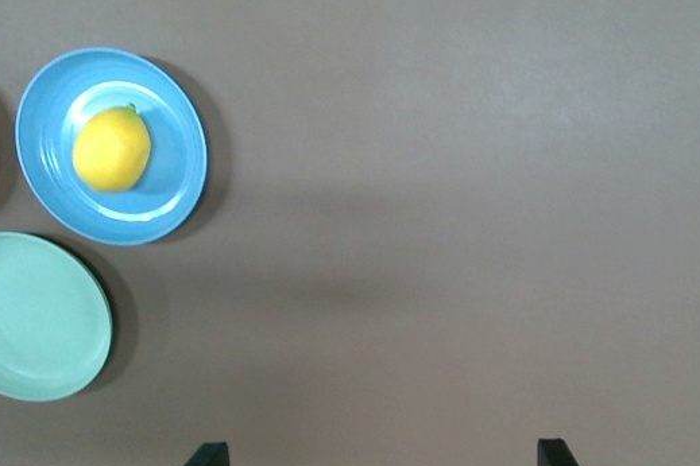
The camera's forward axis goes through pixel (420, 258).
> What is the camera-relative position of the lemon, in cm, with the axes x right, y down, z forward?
(-29.6, -10.9, 49.8)
